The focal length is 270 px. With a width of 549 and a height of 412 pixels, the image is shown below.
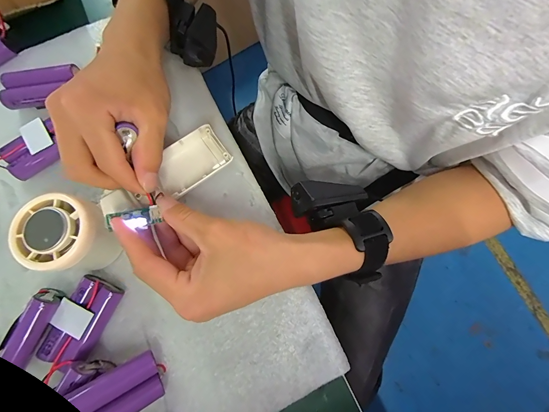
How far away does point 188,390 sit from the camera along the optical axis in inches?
8.44

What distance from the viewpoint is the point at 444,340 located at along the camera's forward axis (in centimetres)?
92.3

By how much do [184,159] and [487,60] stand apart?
8.85 inches

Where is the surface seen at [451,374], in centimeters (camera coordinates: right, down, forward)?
(57.7, 55.1, 89.7)

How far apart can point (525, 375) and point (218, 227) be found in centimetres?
121.7

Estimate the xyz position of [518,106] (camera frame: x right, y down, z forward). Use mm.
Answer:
(159, -64, 178)

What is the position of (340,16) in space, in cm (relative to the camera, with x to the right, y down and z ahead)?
(5.0, -14.3, 20.8)

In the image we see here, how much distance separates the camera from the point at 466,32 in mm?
156

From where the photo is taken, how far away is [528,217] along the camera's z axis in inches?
9.03

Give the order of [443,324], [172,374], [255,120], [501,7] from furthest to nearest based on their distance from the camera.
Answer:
[443,324], [255,120], [172,374], [501,7]

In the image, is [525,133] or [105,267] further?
[105,267]

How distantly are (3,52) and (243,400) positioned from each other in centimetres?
39.3

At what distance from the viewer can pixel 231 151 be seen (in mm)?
254

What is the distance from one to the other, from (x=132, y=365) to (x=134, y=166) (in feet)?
0.48

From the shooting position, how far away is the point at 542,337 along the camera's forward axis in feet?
2.92

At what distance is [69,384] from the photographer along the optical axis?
18.9 centimetres

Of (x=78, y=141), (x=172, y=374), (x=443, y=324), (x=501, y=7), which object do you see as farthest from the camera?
(x=443, y=324)

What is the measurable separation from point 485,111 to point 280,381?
0.25 metres

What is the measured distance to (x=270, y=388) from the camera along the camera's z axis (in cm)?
21.6

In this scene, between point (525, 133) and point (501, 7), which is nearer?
point (501, 7)

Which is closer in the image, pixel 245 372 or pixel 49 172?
pixel 245 372

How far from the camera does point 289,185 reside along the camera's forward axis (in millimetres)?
457

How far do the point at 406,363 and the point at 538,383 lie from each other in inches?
16.01
